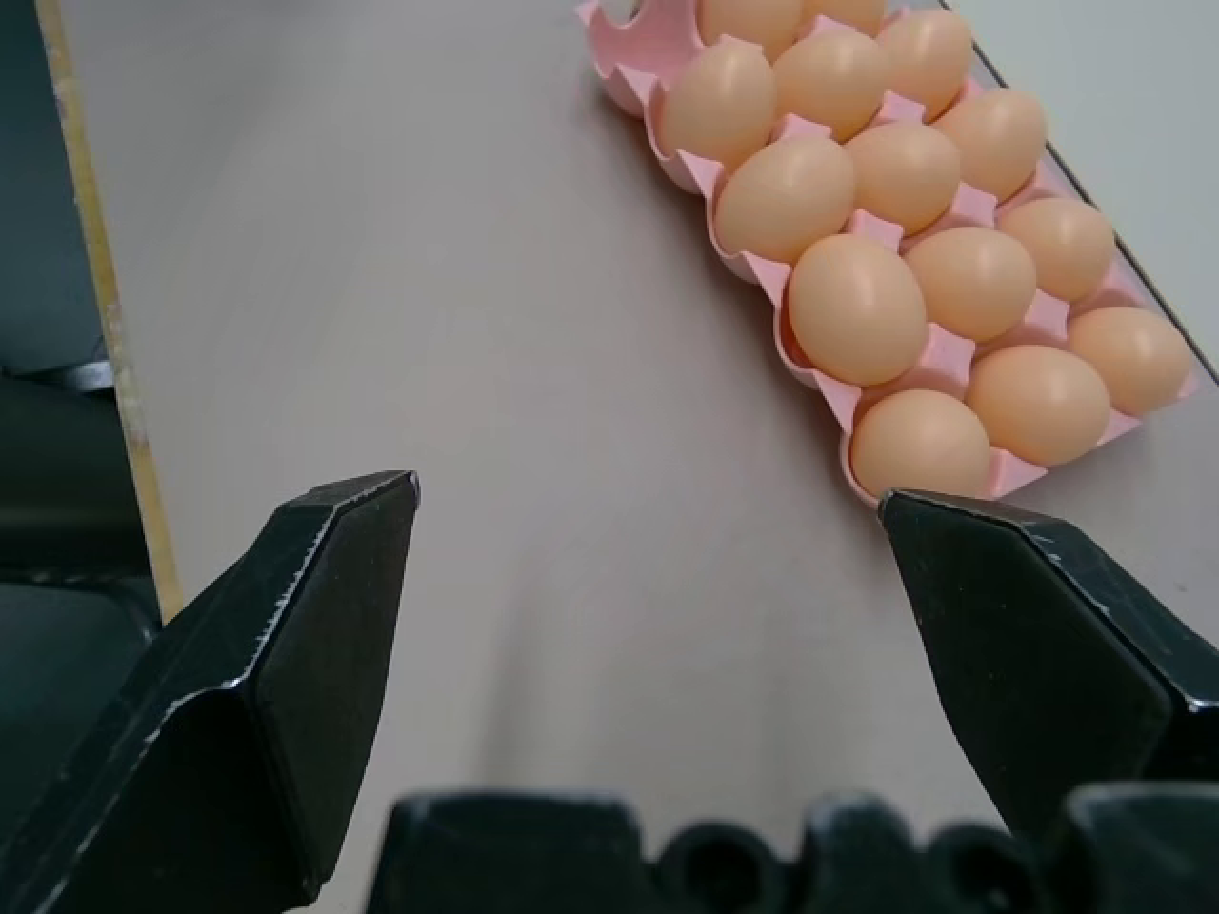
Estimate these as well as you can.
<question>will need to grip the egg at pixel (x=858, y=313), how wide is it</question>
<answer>Measured across, the egg at pixel (x=858, y=313) comes to 39 mm.</answer>
